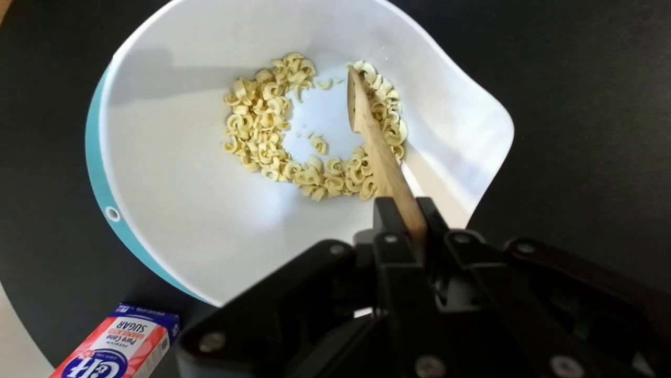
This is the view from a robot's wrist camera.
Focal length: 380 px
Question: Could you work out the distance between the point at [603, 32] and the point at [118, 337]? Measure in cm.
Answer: 67.9cm.

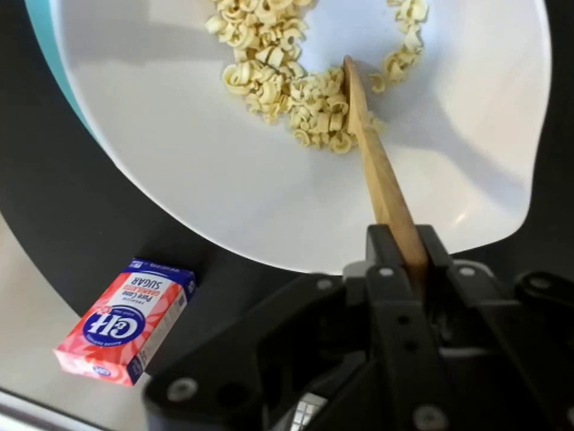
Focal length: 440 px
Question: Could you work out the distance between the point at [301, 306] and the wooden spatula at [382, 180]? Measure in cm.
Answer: 9.7cm.

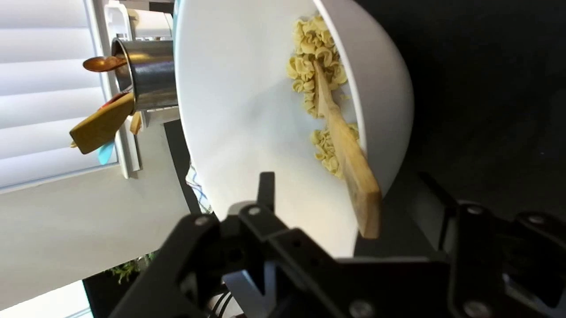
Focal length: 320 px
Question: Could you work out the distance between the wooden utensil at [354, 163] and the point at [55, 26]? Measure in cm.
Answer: 96.7cm.

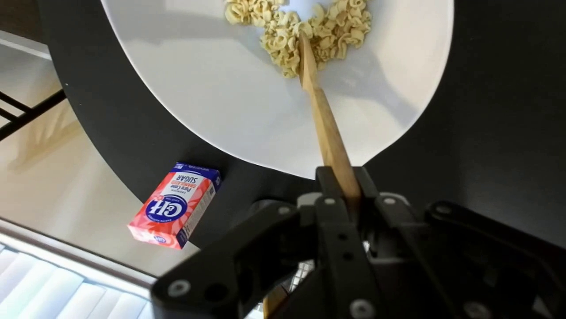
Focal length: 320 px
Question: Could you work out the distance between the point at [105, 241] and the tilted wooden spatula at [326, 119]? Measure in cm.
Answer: 103.8cm.

